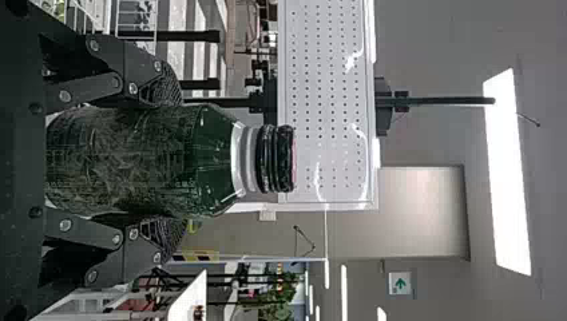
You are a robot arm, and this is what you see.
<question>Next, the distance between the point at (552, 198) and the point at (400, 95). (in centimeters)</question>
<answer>91</answer>
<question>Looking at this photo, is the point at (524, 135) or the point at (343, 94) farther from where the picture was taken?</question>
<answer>point at (524, 135)</answer>
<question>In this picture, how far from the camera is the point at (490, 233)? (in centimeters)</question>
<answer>192</answer>
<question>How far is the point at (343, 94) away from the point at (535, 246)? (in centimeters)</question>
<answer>166</answer>
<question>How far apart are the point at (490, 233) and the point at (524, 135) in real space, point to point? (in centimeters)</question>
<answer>70</answer>
